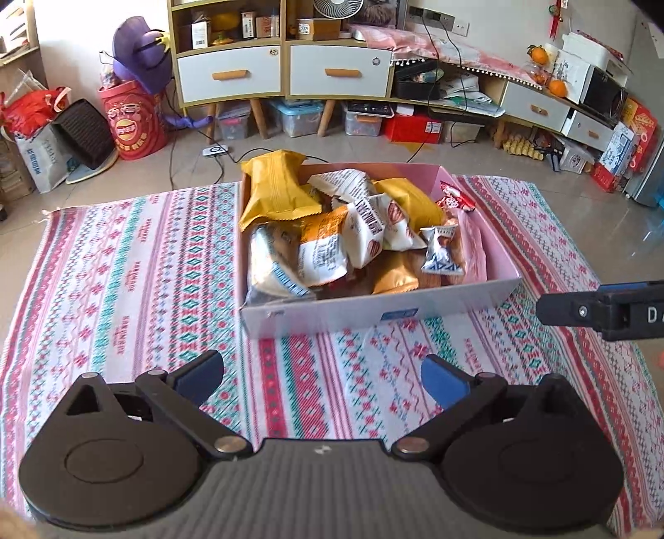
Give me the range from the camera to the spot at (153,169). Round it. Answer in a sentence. In camera coordinates, the spot at (153,169) has a depth of 0.99 m.
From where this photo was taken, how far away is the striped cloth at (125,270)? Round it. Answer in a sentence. The camera is separated from the striped cloth at (125,270) by 0.29 m.
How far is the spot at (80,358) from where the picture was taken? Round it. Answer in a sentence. Along the camera's viewing axis, the spot at (80,358) is 0.22 m out.
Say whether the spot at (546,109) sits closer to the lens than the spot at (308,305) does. No.
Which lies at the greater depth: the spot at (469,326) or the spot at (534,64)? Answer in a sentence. Out of the spot at (469,326) and the spot at (534,64), the one further from the camera is the spot at (534,64).
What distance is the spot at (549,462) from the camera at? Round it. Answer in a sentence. The spot at (549,462) appears at a camera distance of 0.04 m.
